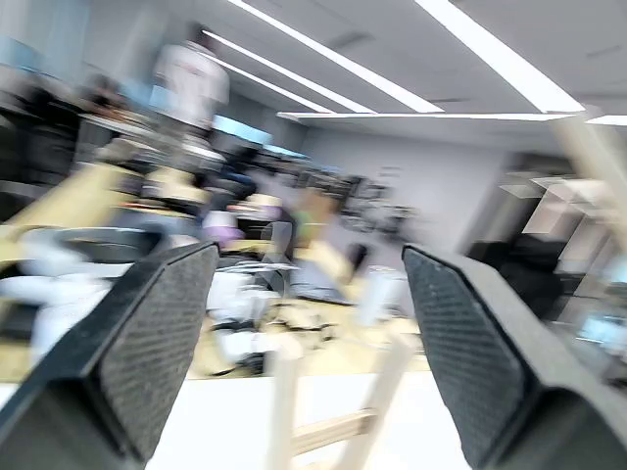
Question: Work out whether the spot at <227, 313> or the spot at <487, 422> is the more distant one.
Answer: The spot at <227, 313>

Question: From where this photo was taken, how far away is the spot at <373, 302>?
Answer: 90.6 cm

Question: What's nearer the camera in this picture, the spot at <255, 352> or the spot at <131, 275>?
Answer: The spot at <131, 275>

